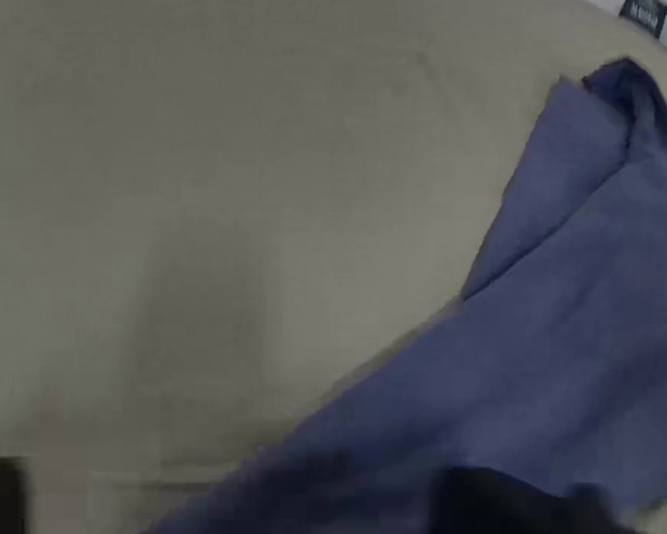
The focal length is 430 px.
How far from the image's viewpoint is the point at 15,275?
14.1 centimetres

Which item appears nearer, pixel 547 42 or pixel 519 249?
pixel 519 249

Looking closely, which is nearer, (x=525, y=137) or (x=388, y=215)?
(x=388, y=215)

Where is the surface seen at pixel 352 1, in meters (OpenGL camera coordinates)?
(0.030, 0.253, -0.369)

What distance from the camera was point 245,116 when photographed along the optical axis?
0.733 feet

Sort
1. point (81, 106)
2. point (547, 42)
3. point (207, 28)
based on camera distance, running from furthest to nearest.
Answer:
point (547, 42) → point (207, 28) → point (81, 106)

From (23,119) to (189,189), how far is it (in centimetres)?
11.8

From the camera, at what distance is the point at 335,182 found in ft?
0.682

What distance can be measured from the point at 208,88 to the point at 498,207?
6.99 inches

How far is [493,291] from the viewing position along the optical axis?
0.195 meters

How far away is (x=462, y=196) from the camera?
0.735ft

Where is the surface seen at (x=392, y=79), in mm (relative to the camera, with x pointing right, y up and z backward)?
(45, 128, -281)

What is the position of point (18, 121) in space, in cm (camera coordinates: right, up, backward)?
(-17.3, 8.6, -18.9)

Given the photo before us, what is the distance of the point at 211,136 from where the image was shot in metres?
0.209

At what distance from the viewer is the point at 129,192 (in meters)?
0.177

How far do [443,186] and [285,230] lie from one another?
9.3cm

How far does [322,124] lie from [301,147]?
26 mm

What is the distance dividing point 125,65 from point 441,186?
206mm

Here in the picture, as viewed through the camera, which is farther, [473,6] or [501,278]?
[473,6]

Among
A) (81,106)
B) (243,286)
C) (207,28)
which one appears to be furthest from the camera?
(207,28)

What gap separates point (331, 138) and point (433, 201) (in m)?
0.064

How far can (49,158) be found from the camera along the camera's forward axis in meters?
0.179

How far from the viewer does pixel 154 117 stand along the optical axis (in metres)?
0.209
